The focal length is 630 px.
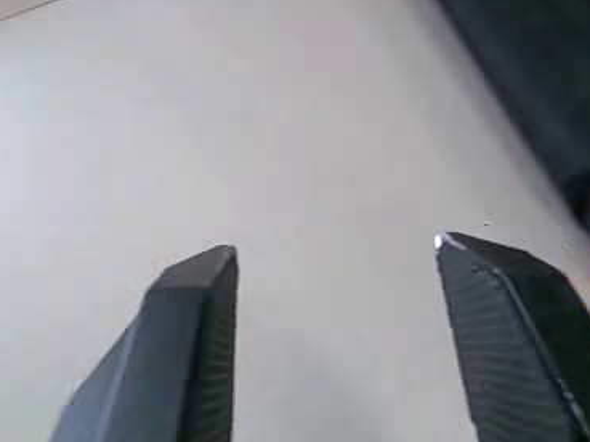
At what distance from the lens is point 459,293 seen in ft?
0.30

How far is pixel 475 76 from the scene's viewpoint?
251mm

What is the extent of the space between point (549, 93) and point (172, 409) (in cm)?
19.5

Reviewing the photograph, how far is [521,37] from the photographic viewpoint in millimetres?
234

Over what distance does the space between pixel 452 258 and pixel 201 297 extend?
0.04 meters

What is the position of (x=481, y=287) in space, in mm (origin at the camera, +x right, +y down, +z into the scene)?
(24, 8, 81)

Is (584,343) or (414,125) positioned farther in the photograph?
(414,125)

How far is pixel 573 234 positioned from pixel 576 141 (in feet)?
0.10

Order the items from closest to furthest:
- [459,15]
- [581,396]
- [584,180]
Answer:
1. [581,396]
2. [584,180]
3. [459,15]

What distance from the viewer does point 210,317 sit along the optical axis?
7.3 cm

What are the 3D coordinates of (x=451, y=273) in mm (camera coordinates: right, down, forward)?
(23, 8, 96)

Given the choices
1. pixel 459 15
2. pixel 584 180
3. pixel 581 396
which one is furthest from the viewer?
pixel 459 15

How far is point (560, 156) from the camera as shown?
204 mm

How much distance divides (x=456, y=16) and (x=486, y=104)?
0.04m

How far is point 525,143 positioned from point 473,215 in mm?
40

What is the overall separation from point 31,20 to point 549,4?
21.3cm

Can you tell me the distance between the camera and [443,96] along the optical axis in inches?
9.52

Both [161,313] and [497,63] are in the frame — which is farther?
[497,63]

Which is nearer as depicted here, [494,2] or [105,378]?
[105,378]

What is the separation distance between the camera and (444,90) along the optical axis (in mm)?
244

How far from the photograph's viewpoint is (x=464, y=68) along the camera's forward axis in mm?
254

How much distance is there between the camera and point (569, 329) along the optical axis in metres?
0.07

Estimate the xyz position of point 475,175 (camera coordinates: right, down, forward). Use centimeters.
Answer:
(6.1, -1.6, 21.5)
